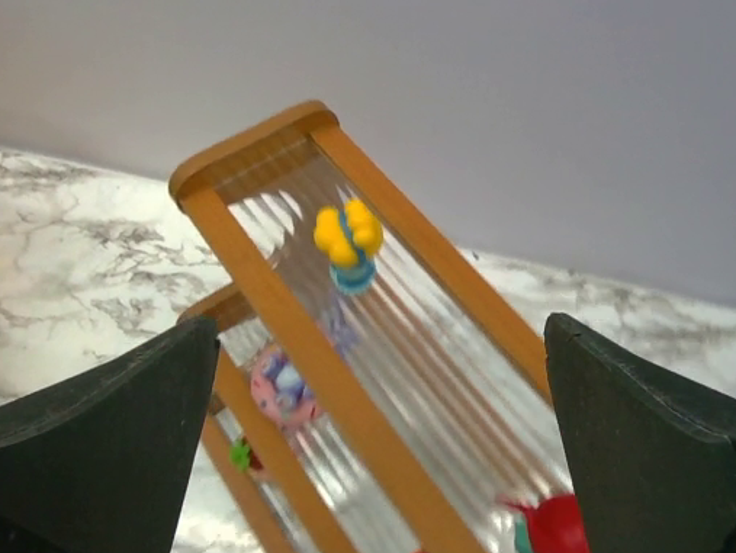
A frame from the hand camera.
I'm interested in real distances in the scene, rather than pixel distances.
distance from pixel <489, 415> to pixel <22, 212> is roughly 64.7 centimeters
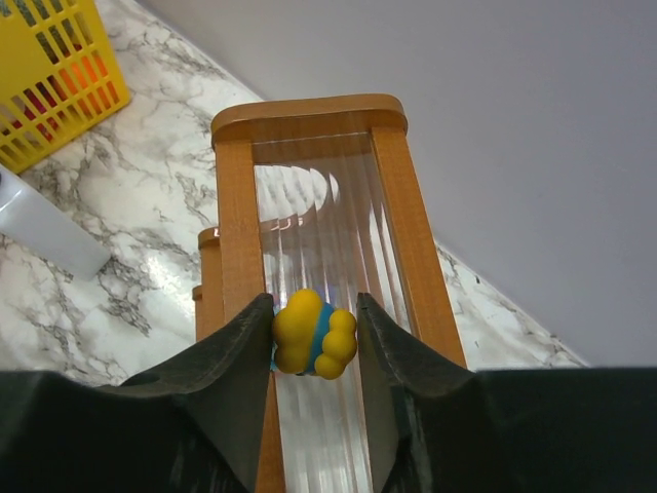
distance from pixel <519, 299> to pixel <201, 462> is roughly 49.2 centimeters
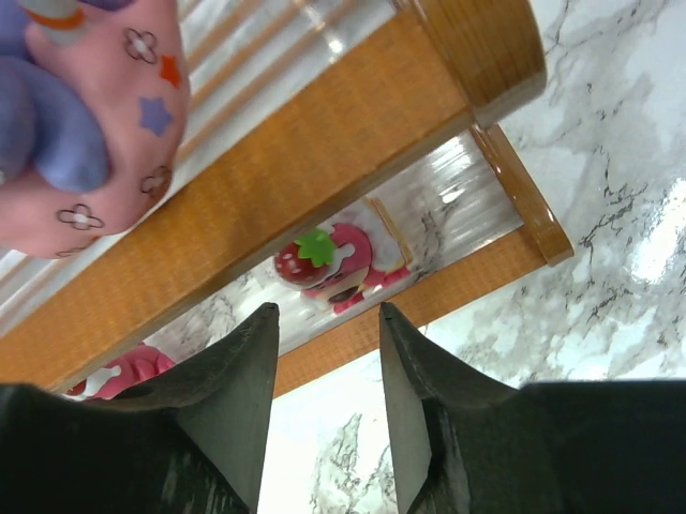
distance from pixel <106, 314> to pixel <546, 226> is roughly 15.7 centimeters
